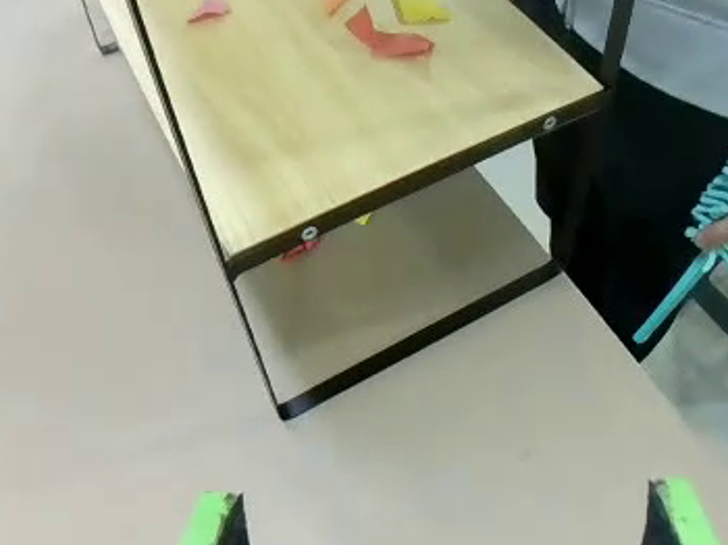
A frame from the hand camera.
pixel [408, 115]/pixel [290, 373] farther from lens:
Pixel [290, 373]
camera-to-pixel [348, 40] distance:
36 centimetres
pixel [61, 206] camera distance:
56 centimetres
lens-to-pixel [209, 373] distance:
46 centimetres
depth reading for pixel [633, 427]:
40 centimetres
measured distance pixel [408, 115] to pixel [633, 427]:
21 centimetres
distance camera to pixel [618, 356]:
42 centimetres
